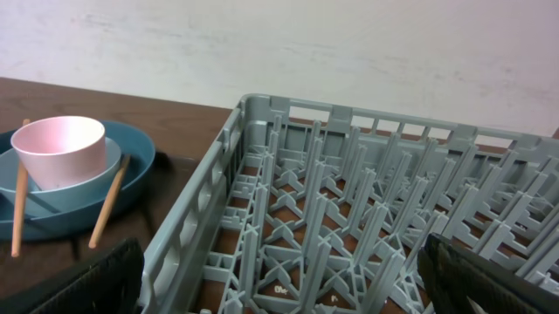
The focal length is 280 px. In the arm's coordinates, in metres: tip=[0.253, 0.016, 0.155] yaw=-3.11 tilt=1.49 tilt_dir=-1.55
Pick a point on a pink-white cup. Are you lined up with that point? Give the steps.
Pink-white cup: at (58, 143)
Going straight down, the gripper lands: below the picture
Offset right in the picture ≈ -0.226 m
Offset up in the picture ≈ 0.198 m
Picture right, in the arm's axes = (cos(yaw), sin(yaw)) = (cos(-3.11), sin(-3.11)) = (-1.000, -0.032)
Picture up, in the arm's axes = (-sin(yaw), cos(yaw)) = (0.032, -1.000)
Move = offset right · picture right + offset up · picture up = -0.226 · (-1.000, -0.032) + 0.198 · (0.032, -1.000) = (0.232, -0.191) m
Target = tip + move = (0.253, 0.016) + (0.232, -0.191) = (0.485, -0.175) m
Distance to move = √(0.232² + (-0.191)²) = 0.301 m
Lined up (within 0.02 m)? 0.301 ≥ 0.02, so no
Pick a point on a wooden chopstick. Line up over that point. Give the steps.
Wooden chopstick: at (117, 181)
Going straight down, the gripper lands: below the picture
Offset right in the picture ≈ -0.154 m
Offset up in the picture ≈ 0.168 m
Picture right, in the arm's axes = (cos(yaw), sin(yaw)) = (cos(-3.11), sin(-3.11)) = (-1.000, -0.032)
Picture up, in the arm's axes = (-sin(yaw), cos(yaw)) = (0.032, -1.000)
Move = offset right · picture right + offset up · picture up = -0.154 · (-1.000, -0.032) + 0.168 · (0.032, -1.000) = (0.159, -0.163) m
Target = tip + move = (0.253, 0.016) + (0.159, -0.163) = (0.412, -0.147) m
Distance to move = √(0.159² + (-0.163)²) = 0.228 m
Lined up before moving (within 0.02 m)? 0.228 ≥ 0.02, so no
